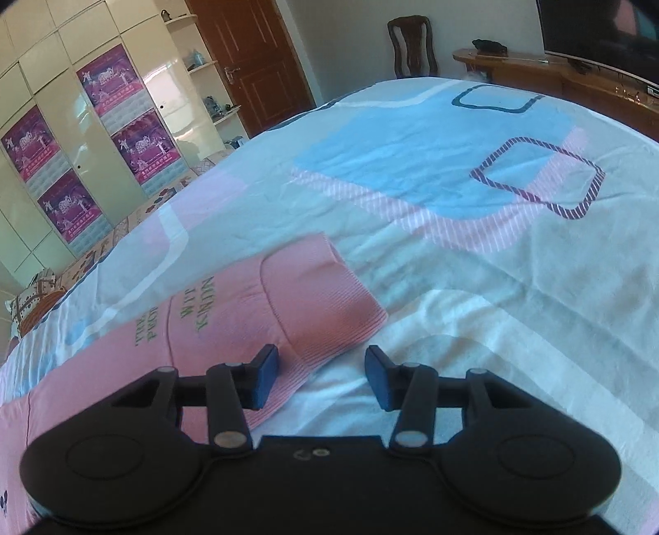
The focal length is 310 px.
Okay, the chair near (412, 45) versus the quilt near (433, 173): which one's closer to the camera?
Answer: The quilt
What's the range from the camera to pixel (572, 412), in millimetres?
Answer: 99 mm
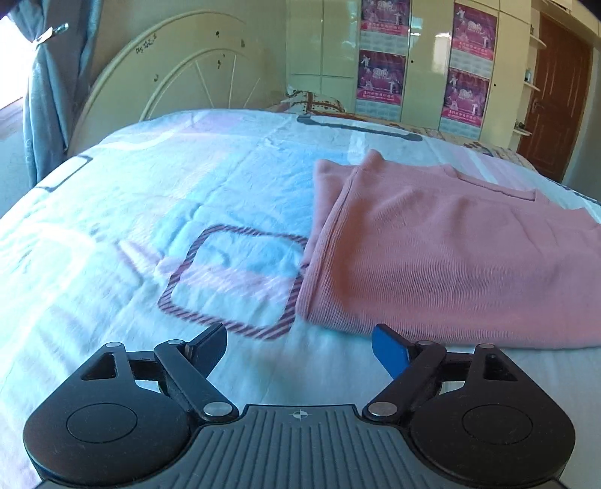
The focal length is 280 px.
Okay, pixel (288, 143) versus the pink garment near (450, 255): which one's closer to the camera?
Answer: The pink garment near (450, 255)
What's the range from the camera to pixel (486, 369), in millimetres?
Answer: 76 mm
